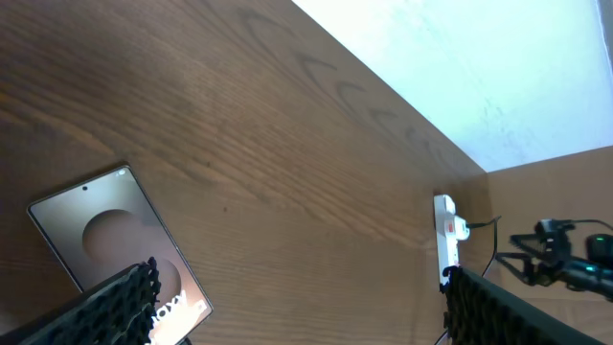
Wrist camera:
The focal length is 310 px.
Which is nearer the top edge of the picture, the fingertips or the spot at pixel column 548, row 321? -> The fingertips
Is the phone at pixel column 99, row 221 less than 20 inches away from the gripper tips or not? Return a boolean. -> True
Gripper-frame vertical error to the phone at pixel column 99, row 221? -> Down 2.9 inches
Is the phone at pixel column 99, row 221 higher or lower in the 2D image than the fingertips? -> Higher
